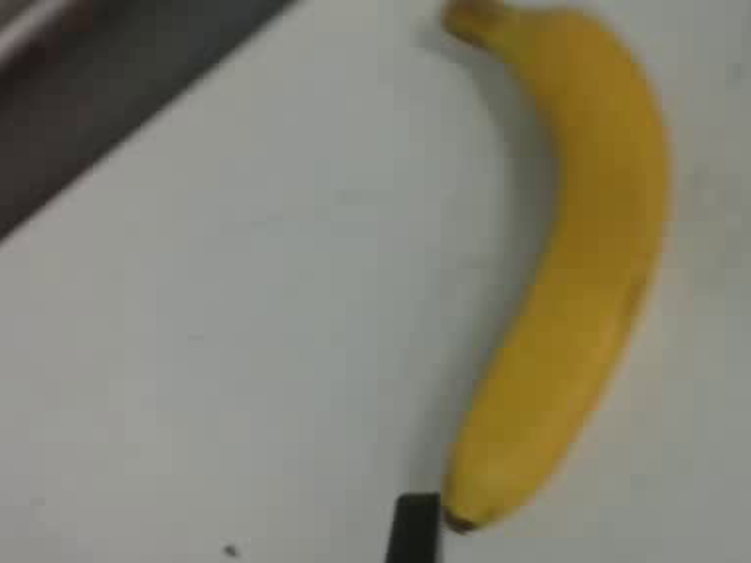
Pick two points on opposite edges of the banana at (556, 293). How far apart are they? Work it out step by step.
Actual size ~ 15.3 cm
Edge pixels: (556, 8), (556, 471)
Size in the image = 471 - 8 = 463 px
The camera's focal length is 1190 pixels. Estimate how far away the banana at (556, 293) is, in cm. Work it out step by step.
Depth = focal length * actual size / size in the image = 1190 * 15.3 / 463 = 39.3 cm
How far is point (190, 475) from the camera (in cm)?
40.9
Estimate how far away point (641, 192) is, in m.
0.378
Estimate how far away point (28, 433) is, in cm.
41.7
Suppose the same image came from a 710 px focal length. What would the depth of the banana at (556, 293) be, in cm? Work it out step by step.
Depth = focal length * actual size / size in the image = 710 * 15.3 / 463 = 23.5 cm
